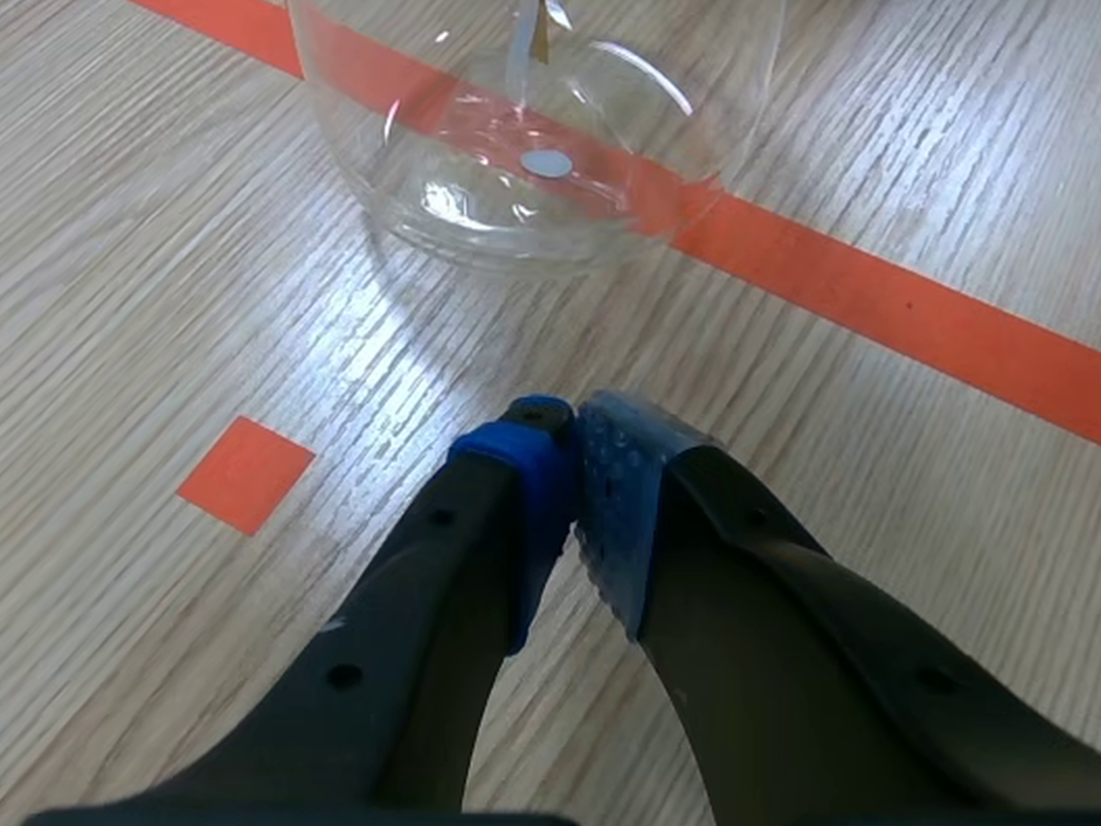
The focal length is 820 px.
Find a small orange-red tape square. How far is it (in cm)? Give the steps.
Location: (250, 465)
Edge pixels: (213, 515), (277, 433)
Apparent size = √((277 − 213)² + (515 − 433)²) = 104 px
True size ≈ 2.0 cm
Distance = focal length × true size ÷ apparent size = 820 × 2.0 ÷ 104 = 15.8 cm
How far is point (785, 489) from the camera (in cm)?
15.0
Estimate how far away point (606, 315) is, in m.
0.171
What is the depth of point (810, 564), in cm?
8.2
